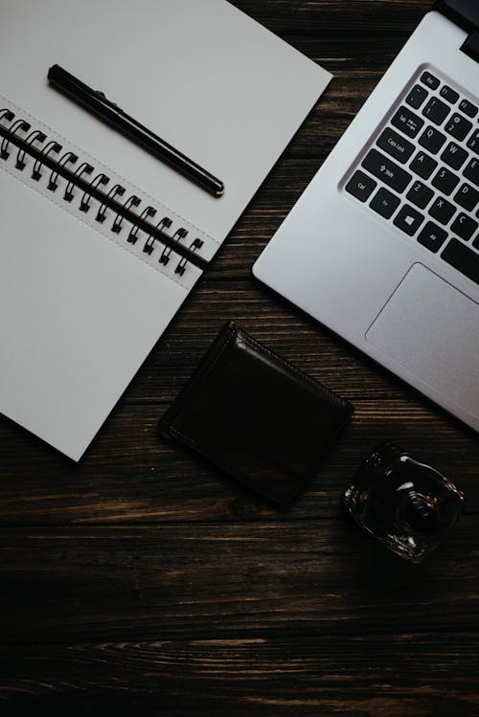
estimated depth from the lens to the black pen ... 63.5 centimetres
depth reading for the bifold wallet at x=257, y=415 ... 64.1 centimetres
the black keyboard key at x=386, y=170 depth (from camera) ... 63.0 centimetres
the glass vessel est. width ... 7.0 centimetres
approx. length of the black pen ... 13.8 centimetres
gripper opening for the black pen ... 1.2 centimetres
